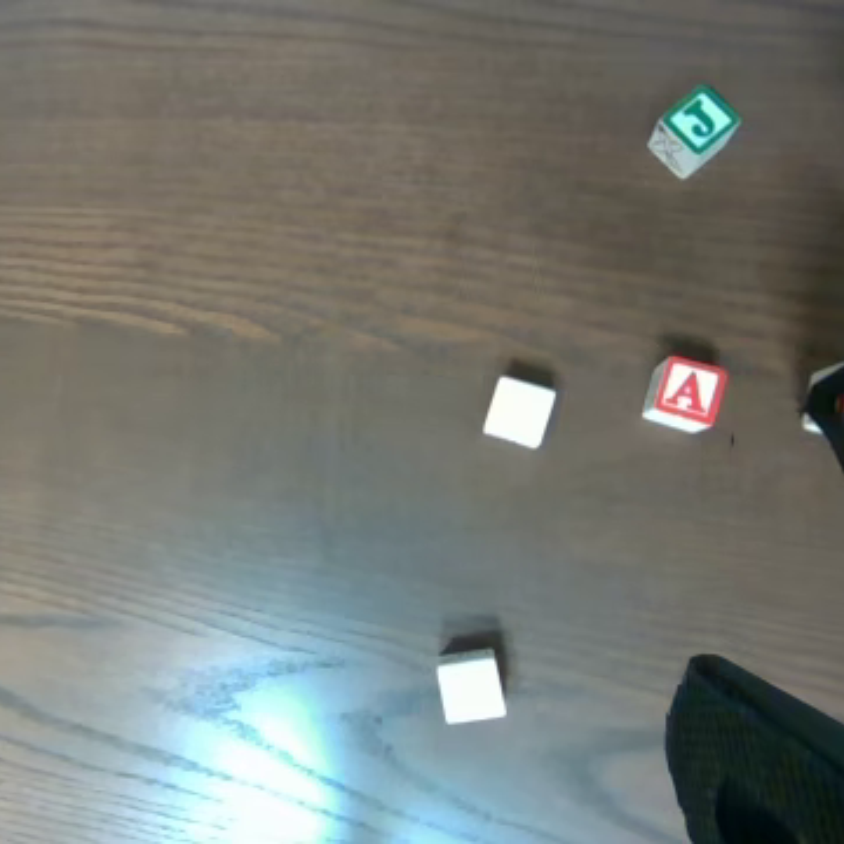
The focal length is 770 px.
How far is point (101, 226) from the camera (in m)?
0.498
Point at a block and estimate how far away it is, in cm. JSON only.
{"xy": [685, 395], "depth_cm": 38.6}
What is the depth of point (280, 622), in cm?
44.3
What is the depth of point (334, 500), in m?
0.446
